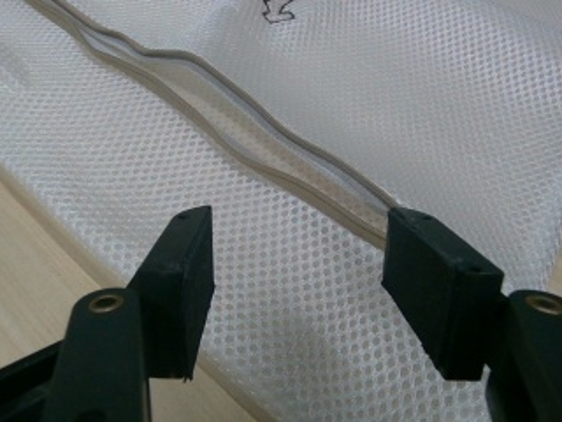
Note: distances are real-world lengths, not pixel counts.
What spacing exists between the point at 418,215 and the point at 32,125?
17.2cm

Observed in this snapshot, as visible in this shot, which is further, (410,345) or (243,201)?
(243,201)

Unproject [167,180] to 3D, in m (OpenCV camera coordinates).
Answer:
(-0.049, -0.013, 0.163)

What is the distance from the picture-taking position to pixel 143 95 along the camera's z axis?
188 millimetres

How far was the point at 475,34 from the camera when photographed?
0.226 metres

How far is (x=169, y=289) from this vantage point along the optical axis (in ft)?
0.230

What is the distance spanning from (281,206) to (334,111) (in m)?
0.065

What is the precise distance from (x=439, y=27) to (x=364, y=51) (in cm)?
5.1

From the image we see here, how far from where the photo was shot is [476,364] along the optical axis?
7.6 centimetres

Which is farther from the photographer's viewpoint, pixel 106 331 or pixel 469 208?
pixel 469 208

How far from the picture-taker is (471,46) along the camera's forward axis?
222 millimetres

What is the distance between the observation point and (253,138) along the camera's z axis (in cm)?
17.2

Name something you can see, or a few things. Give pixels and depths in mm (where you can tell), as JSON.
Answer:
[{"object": "mesh", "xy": [299, 271]}, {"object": "zipper", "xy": [246, 132], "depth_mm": 173}]

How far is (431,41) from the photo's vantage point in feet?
0.737

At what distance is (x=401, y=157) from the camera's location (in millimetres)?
181

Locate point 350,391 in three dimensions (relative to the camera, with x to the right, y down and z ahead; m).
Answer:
(0.023, 0.059, 0.125)

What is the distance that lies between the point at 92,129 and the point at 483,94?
201 millimetres

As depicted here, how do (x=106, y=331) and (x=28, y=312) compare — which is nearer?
(x=106, y=331)
